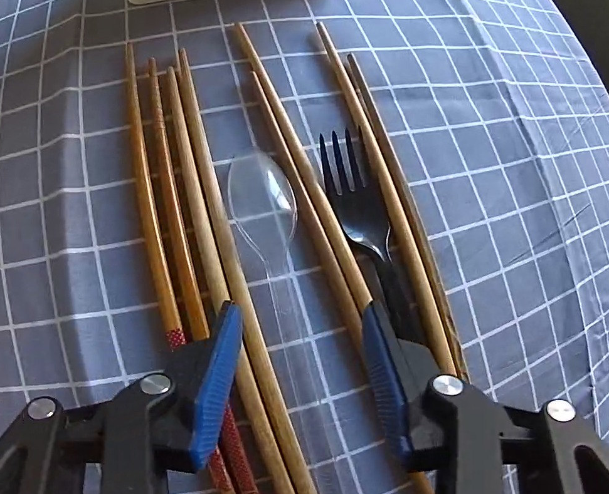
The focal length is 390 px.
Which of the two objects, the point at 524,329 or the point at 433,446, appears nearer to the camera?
the point at 433,446

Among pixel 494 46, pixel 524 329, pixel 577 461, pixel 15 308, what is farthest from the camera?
pixel 494 46

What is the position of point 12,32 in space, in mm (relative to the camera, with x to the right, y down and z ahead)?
(-177, -125, 155)

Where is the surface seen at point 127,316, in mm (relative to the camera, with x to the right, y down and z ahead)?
(-71, 29, 143)

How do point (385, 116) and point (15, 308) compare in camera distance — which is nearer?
point (15, 308)

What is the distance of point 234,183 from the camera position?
0.534ft

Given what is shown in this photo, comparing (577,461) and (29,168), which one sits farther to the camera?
(29,168)

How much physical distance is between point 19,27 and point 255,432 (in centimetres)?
25.5

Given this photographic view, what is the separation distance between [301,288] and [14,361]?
0.13 m

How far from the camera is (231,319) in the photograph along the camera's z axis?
10.8 cm

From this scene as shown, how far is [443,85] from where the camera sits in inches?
7.81

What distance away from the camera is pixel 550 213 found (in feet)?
0.64

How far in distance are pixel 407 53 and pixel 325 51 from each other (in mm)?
51

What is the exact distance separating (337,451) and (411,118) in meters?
0.16

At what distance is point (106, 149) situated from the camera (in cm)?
15.4

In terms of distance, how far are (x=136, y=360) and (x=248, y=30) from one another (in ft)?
0.56

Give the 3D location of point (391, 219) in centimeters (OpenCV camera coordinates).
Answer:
(3.9, -1.2, 17.1)

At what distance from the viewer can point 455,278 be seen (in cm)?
17.4

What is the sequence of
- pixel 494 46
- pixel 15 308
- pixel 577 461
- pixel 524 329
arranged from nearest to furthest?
pixel 577 461 < pixel 15 308 < pixel 524 329 < pixel 494 46

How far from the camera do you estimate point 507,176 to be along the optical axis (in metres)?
0.19

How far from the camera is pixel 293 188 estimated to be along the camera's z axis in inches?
6.56

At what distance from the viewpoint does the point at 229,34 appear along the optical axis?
179 mm

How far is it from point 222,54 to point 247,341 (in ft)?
0.46
